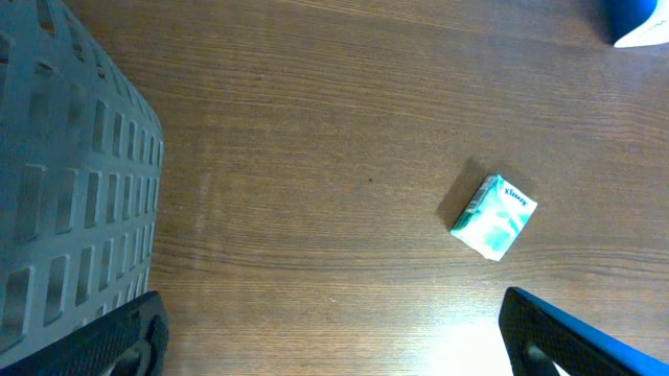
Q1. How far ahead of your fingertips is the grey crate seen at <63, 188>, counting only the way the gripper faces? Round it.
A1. 2 in

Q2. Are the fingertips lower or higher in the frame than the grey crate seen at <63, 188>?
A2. Lower

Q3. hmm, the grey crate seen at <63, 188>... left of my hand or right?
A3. Left

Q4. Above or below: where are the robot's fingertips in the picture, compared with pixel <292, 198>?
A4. Below

